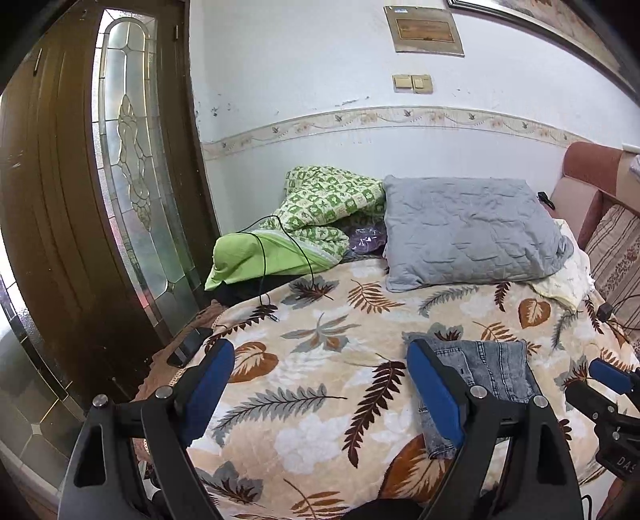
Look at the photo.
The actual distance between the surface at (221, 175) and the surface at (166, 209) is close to 40 cm.
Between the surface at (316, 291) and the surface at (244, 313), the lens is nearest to the surface at (244, 313).
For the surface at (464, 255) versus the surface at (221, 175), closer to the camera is the surface at (464, 255).
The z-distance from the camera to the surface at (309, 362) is 48 cm.
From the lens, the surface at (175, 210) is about 95 cm away.
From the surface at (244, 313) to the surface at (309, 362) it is 25 cm.
